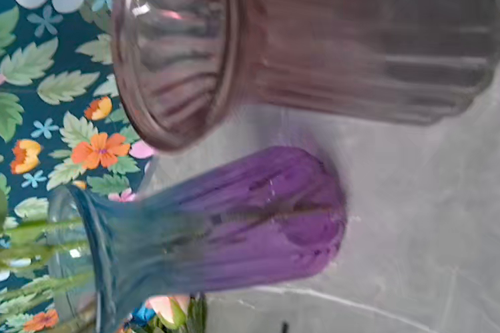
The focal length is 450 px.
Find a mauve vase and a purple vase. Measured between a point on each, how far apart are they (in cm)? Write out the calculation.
Mauve vase: pixel (372, 39), depth ≈ 22.3 cm
Purple vase: pixel (248, 225), depth ≈ 33.3 cm
Difference across the image ≈ 12.3 cm
Depth difference = 33.3 − 22.3 = 11.0 cm
Total distance = √(difference across the image² + depth difference²) = √(12.3² + 11.0²) = 16.5 cm
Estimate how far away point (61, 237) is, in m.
0.307
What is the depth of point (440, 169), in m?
0.309
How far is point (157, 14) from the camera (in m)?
0.206
